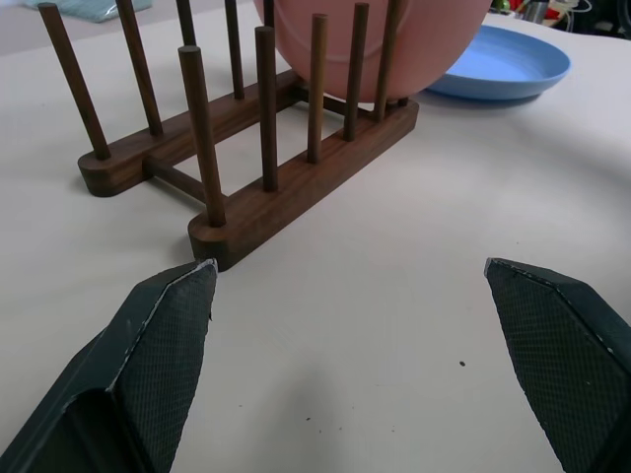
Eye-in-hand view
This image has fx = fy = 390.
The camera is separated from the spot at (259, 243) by 0.198 m.
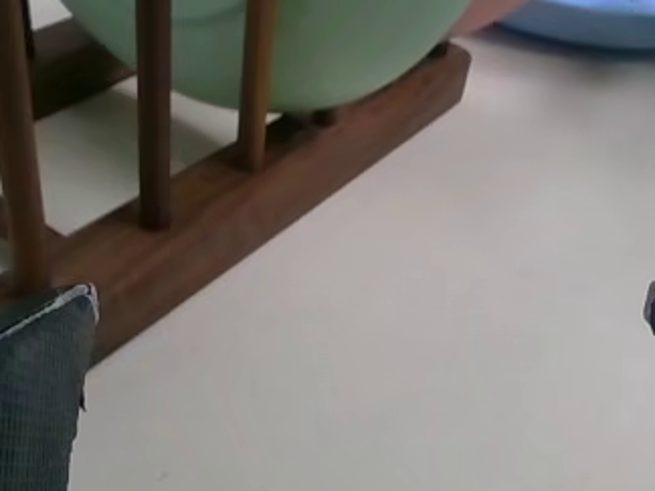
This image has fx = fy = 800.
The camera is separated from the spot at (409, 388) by 0.191 m.
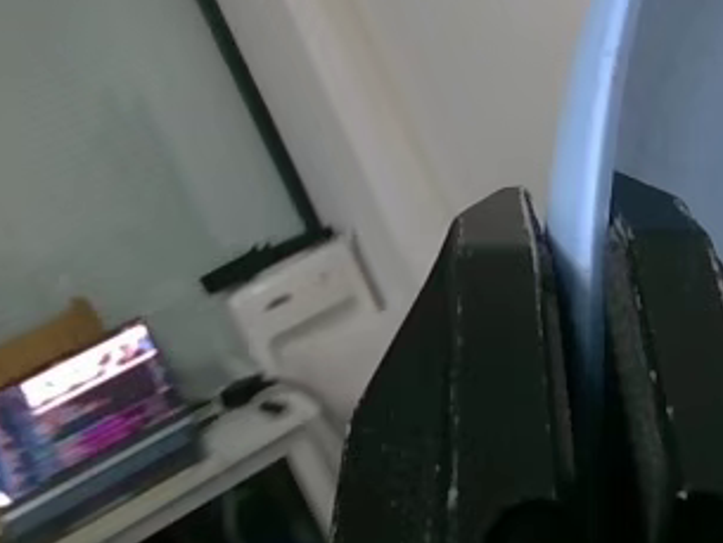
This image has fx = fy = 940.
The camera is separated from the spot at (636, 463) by 0.066 m.
